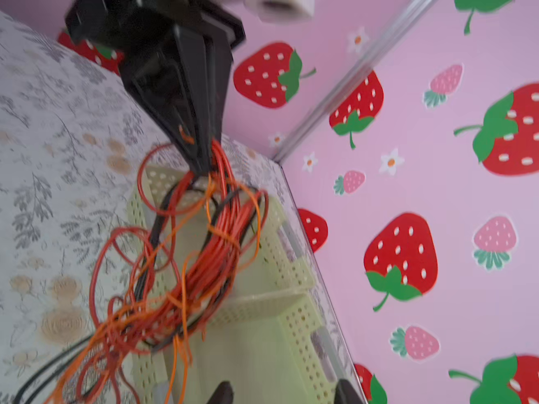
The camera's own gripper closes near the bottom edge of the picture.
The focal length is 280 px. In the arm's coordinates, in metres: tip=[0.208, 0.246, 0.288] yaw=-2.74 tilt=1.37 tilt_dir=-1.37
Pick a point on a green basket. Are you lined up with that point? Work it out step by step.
Green basket: at (262, 350)
Spot straight below the gripper: below the image
Error right in the image ≈ 0.212 m
Error up in the image ≈ 0.188 m
Image right, in the arm's axes = (cos(yaw), sin(yaw)) = (cos(-2.74), sin(-2.74)) = (-0.920, -0.391)
Image up, in the arm's axes = (-sin(yaw), cos(yaw)) = (0.391, -0.920)
Move = error right * image right + error up * image up = 0.212 * (-0.920, -0.391) + 0.188 * (0.391, -0.920) = (-0.122, -0.256) m
Target = tip + move = (0.208, 0.246) + (-0.122, -0.256) = (0.086, -0.010) m
Distance to move = sqrt((-0.122)^2 + (-0.256)^2) = 0.284 m
Lined up (within 0.02 m)? 0.284 >= 0.02, so no
